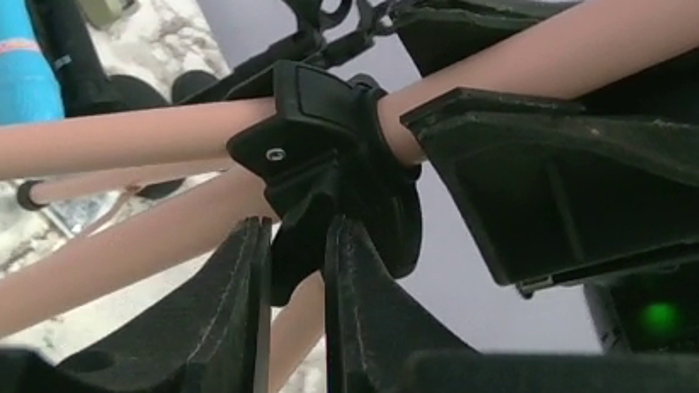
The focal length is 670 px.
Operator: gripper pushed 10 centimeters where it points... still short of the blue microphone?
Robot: yes
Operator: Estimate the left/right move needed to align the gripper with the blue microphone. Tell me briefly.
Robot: From here, 19.0 centimeters left.
